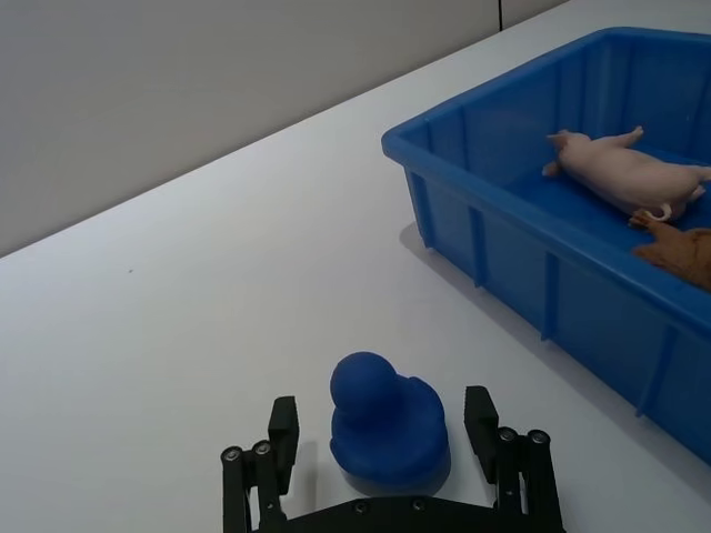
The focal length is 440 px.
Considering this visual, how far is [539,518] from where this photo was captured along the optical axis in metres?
0.12

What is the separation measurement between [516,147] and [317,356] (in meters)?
0.17

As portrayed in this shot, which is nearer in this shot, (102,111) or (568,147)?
(568,147)

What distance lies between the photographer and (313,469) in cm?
17.3

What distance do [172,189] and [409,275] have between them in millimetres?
279

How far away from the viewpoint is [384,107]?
44.6 cm

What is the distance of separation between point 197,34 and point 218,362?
1.051ft

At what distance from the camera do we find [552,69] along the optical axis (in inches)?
9.96

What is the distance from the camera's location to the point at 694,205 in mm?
226

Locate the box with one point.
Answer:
(500, 222)

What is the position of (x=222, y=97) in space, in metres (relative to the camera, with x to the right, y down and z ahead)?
(-0.134, -0.162, 0.435)

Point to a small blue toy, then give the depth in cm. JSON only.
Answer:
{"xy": [388, 426], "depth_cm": 14.8}

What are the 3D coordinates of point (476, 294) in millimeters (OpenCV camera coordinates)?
(60, 18, 222)

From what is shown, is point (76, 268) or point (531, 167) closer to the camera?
point (531, 167)

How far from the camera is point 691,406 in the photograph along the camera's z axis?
0.449 feet

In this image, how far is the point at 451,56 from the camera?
1.720ft

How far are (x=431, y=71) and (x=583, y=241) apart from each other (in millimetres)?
416

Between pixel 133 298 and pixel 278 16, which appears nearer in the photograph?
pixel 133 298

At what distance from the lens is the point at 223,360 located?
229 millimetres
